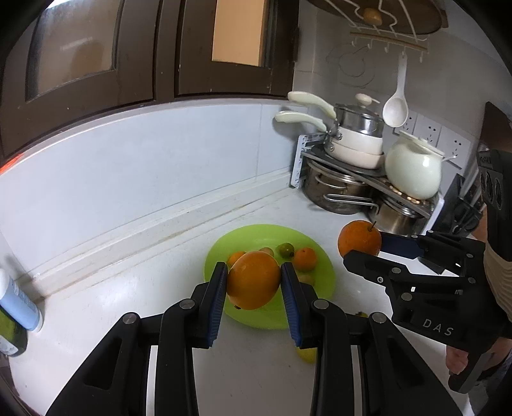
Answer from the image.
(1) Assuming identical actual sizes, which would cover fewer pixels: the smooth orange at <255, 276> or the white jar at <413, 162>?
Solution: The white jar
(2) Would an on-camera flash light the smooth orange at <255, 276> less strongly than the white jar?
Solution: No
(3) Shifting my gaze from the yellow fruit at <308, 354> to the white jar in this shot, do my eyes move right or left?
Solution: Right
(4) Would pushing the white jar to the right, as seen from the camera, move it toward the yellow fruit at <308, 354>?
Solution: No
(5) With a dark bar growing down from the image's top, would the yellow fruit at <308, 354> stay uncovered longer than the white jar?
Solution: Yes
